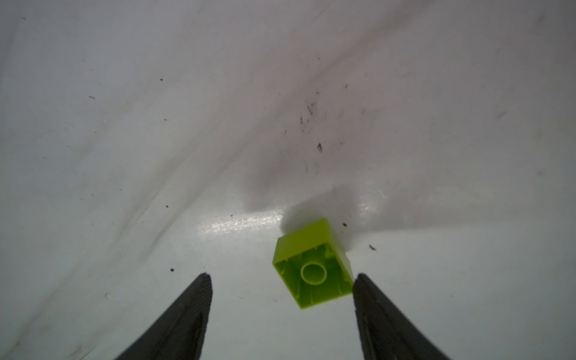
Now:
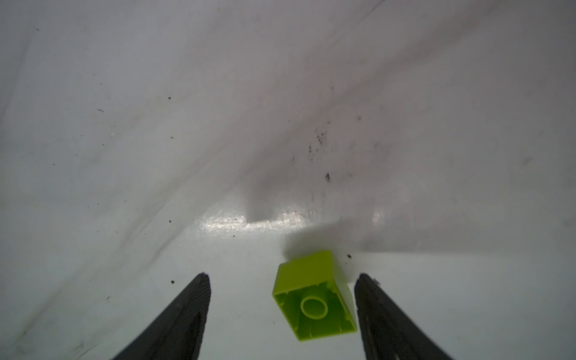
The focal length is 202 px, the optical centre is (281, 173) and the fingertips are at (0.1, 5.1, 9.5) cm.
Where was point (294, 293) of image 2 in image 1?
[294, 262]
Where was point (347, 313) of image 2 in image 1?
[345, 274]
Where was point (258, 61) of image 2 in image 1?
[246, 37]
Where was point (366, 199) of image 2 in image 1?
[358, 166]
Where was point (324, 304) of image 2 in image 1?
[323, 268]
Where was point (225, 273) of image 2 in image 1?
[225, 255]
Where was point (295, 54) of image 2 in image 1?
[282, 28]
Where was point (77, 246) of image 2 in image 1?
[71, 242]
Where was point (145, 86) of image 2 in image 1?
[136, 69]
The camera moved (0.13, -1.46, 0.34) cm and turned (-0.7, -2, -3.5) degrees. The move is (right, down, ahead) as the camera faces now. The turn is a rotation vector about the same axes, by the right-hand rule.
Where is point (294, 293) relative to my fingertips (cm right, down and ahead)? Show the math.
Same point in image 1: (294, 262)
Lens distortion: small
With the camera's turn undone = (294, 262) rotated by (0.7, 2, 3.5) degrees = (296, 260)
Shift in y = 260 − 293 = -33 px
Pixels from centre = 260 − 173 = 87 px
Depth = (focal length × move down − pixels from centre × move ahead) / shift = (202 × (-1.46) − 87 × 0.34) / (-33) = (-294.92 − 29.58) / (-33) = -324.5 / (-33) = 9.8 cm
Right of the camera ≈ 0.6 cm
Down from the camera ≈ 5.5 cm
Offset = (right, down, depth) − fingertips = (0.6, 5.5, 9.8) − (0.1, 5.1, 9.5) = (0.5, 0.4, 0.3) cm
Between the fingers? yes
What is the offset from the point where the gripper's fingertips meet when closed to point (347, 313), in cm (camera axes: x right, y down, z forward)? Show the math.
Same point in image 1: (345, 274)
Lens distortion: small, but non-square pixels can throw off triangulation
Estimated depth ≈ 9.4 cm
Right of the camera ≈ 3.1 cm
Down from the camera ≈ 6.1 cm
Offset = (right, down, depth) − fingertips = (3.1, 6.1, 9.4) − (0.1, 5.1, 9.5) = (3.0, 1.0, -0.1) cm
Between the fingers? maybe
